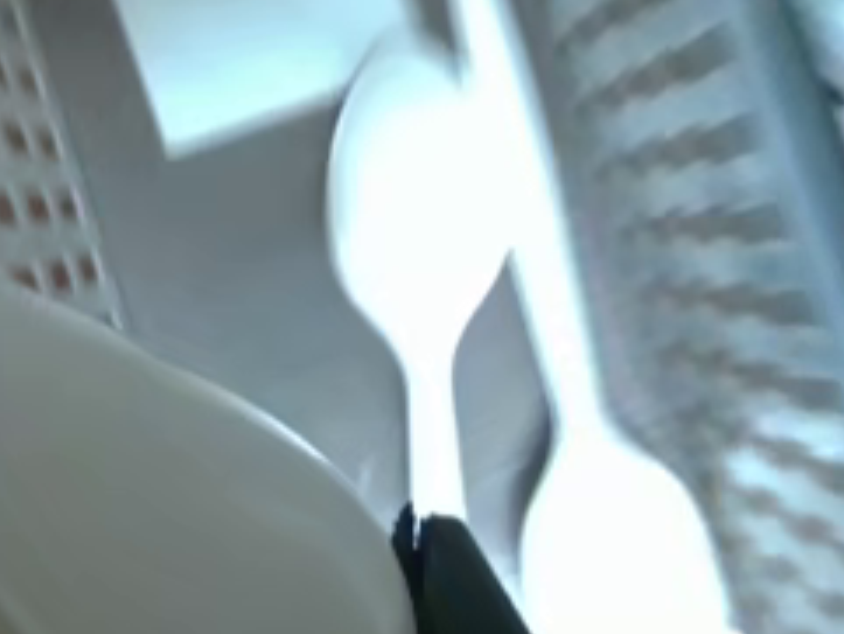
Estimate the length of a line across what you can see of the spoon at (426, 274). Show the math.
Real size ≈ 3.5 cm
Endpoints: (347, 292), (504, 257)
Size in the image = √((504 − 347)² + (292 − 257)²) = 161 px
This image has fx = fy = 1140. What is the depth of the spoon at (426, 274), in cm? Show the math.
Distance = focal length × real size ÷ size in the image = 1140 × 3.5 ÷ 161 = 24.8 cm
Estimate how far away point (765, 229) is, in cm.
17.2
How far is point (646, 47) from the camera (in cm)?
19.8
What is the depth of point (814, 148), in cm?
16.1
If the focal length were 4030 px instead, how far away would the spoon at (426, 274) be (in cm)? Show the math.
Distance = focal length × real size ÷ size in the image = 4030 × 3.5 ÷ 161 = 87.6 cm
